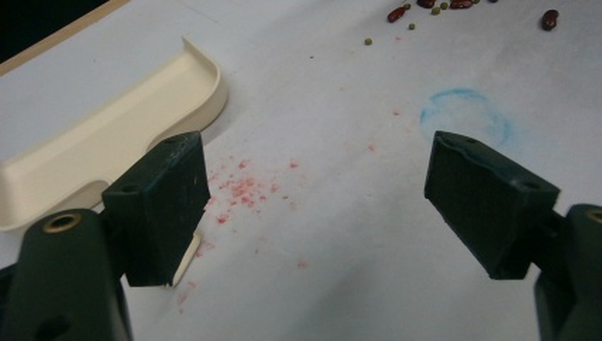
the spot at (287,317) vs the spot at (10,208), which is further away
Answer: spot at (10,208)
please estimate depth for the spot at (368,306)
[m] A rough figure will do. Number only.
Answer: 0.13
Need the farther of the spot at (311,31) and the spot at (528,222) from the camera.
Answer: spot at (311,31)
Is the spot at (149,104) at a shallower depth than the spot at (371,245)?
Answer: no
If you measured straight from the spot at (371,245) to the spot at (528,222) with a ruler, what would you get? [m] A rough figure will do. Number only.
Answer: 0.08
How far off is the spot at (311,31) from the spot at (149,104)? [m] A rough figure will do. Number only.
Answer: 0.14
